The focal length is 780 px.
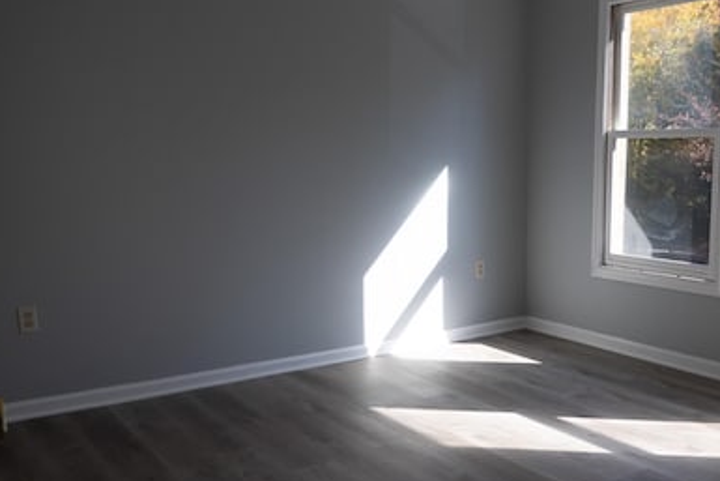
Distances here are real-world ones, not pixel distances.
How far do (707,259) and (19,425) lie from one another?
3.47 metres

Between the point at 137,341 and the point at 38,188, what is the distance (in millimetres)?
841

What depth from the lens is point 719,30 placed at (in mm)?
3869

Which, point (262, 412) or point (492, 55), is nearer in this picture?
point (262, 412)

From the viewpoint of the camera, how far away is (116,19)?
3.70 m

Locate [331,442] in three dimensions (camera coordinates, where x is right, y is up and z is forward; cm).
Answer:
(-11, -83, 323)

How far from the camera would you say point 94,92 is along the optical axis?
145 inches

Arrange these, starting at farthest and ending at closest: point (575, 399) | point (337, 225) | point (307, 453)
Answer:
point (337, 225) > point (575, 399) > point (307, 453)

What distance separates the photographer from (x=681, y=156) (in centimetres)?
415

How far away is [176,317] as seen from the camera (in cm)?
397

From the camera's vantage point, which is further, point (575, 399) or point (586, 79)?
point (586, 79)

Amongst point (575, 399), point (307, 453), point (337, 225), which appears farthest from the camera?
point (337, 225)

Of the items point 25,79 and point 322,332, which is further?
point 322,332

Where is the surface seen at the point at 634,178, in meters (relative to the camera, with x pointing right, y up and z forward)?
(1.63, 0.37, 4.44)

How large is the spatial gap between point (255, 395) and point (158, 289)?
0.70m

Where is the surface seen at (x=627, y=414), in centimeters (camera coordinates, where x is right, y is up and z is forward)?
(123, -80, 344)

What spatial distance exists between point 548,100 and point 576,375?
1831 millimetres

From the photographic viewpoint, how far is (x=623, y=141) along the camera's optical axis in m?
4.48

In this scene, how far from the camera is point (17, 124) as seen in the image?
3.53 metres

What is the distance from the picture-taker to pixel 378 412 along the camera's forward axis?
11.8 feet

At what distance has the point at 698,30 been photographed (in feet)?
13.0

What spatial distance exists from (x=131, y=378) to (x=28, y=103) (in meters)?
1.34

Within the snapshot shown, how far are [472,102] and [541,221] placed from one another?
93 cm
